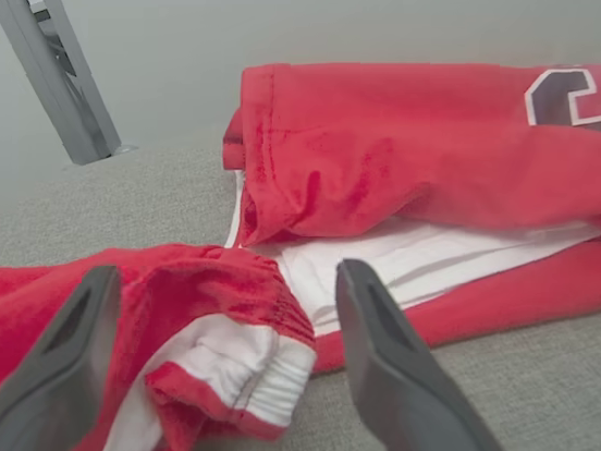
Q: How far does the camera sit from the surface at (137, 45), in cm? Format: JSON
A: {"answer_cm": 61.6}
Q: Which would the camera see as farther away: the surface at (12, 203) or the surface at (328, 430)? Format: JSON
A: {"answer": "surface at (12, 203)"}
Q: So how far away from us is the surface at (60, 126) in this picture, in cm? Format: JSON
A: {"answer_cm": 64.4}
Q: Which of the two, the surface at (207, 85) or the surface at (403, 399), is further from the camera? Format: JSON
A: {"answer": "surface at (207, 85)"}
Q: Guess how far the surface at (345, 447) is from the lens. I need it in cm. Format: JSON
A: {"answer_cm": 16.9}
